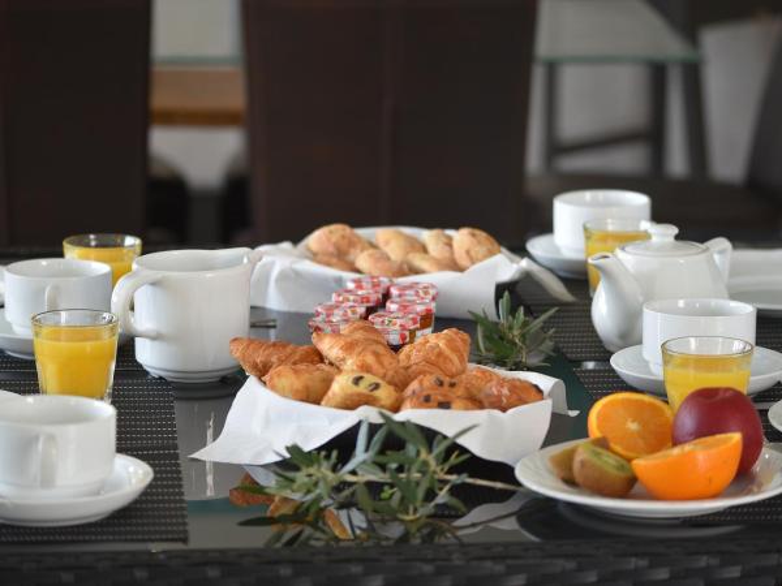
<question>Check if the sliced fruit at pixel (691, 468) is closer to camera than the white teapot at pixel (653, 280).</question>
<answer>yes</answer>
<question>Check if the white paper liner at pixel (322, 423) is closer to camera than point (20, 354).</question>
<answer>yes</answer>
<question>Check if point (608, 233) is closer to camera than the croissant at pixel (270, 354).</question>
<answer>no</answer>
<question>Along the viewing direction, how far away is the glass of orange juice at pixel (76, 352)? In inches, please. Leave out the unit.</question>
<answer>70.8</answer>
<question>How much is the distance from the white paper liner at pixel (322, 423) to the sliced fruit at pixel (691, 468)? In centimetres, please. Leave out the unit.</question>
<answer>28.4</answer>
